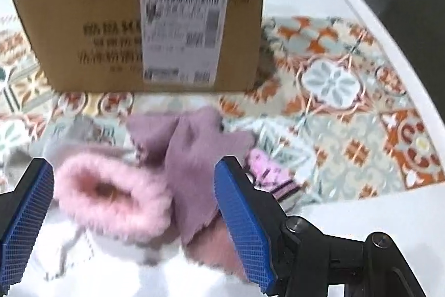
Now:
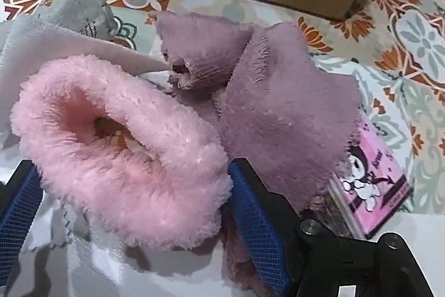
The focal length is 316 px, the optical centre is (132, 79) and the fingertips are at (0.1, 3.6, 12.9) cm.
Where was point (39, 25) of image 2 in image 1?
[59, 140]
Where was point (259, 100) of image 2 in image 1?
[184, 157]
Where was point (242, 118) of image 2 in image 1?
[175, 168]
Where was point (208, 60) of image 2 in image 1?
[153, 141]
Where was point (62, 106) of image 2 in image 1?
[77, 179]
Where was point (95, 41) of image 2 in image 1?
[91, 145]
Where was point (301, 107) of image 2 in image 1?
[209, 156]
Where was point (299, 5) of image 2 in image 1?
[219, 89]
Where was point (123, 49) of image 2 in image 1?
[107, 146]
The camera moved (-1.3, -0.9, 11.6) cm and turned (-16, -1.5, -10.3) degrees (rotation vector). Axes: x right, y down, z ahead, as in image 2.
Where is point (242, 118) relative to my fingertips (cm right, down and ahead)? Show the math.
Match in image 1: (175, 168)
Lens distortion: small
Without the rotation = (175, 168) rotated by (16, 1.5, 10.3) degrees = (173, 85)
Shift in x = 173 - 242 = -69 px
Pixels from centre = 173 - 132 = 41 px
Depth = (focal length * move right - pixels from centre * move ahead) / shift = (316 * (-1.3) - 41 * 11.6) / (-69) = (-410.8 - 475.6) / (-69) = -886.4 / (-69) = 12.8 cm
Right of the camera ≈ 4.7 cm
Down from the camera ≈ 1.7 cm
Offset = (right, down, depth) - fingertips = (4.7, 1.7, 12.8) - (0.1, 3.6, 12.9) = (4.6, -1.9, -0.1) cm
Between the fingers? no
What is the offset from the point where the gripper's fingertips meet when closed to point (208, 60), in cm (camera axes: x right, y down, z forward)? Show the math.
Match in image 1: (153, 141)
Lens distortion: small
Without the rotation = (153, 141) rotated by (16, 1.5, 10.3) degrees = (158, 56)
Shift in x = 158 - 208 = -50 px
Pixels from centre = 158 - 132 = 26 px
Depth = (focal length * move right - pixels from centre * move ahead) / shift = (316 * (-1.3) - 26 * 11.6) / (-50) = (-410.8 - 301.6) / (-50) = -712.4 / (-50) = 14.2 cm
Right of the camera = (x - centre x) * depth / focal length = (208 - 132) * 14.2 / 316 = 3.4 cm
Down from the camera = (y - centre y) * depth / focal length = (60 - 79) * 14.2 / 316 = -0.9 cm
Offset = (right, down, depth) - fingertips = (3.4, -0.9, 14.2) - (0.1, 3.6, 12.9) = (3.3, -4.5, 1.3) cm
Between the fingers? no
